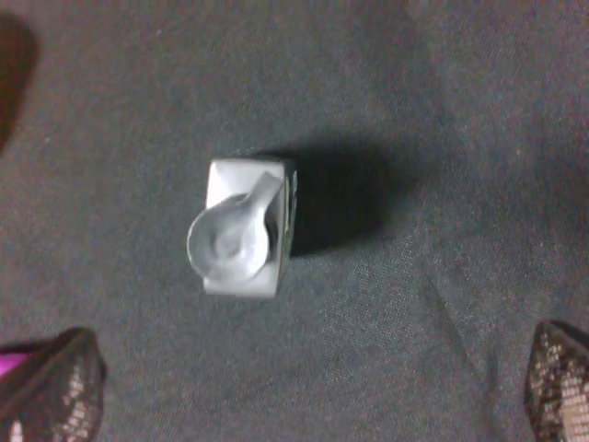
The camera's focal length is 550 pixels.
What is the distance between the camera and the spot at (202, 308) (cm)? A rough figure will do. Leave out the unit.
36
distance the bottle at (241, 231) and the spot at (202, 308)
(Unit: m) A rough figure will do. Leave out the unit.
0.16
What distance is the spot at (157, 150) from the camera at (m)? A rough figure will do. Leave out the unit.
0.34
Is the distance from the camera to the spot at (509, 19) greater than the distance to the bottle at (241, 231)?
Yes
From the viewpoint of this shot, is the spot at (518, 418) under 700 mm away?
Yes
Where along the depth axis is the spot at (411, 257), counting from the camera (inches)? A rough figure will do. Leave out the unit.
14
